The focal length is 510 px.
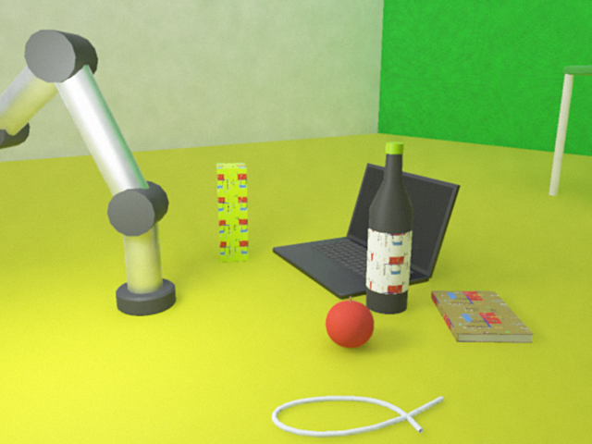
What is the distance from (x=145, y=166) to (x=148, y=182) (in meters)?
1.70

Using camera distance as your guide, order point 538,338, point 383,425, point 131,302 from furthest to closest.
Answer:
1. point 131,302
2. point 538,338
3. point 383,425

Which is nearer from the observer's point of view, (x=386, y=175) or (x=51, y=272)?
(x=386, y=175)

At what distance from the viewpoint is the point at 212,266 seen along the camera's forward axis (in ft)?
3.79

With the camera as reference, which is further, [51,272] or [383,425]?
[51,272]

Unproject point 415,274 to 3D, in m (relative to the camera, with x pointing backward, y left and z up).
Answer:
(-1.082, -0.252, -0.110)

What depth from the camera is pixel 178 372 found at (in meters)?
0.73

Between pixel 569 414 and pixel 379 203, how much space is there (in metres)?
0.41

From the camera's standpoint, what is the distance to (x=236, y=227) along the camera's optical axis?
1168 mm

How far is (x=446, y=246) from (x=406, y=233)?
461mm

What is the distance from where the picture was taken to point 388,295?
35.88 inches

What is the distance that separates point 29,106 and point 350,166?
181.8 centimetres

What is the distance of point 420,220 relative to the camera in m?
1.12

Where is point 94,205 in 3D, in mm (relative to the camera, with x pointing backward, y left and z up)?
(-1721, 673, 54)

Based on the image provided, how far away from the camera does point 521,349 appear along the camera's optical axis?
0.80 m

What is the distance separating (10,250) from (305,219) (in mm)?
791

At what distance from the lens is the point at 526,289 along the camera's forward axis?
103.3cm

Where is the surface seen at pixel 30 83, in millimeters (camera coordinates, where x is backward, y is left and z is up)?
(-863, 444, 232)

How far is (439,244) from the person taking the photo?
1.06 meters

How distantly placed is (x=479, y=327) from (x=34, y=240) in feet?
3.63

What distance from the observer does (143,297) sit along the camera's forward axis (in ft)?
2.96

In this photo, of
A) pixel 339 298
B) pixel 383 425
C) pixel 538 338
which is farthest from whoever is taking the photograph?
pixel 339 298
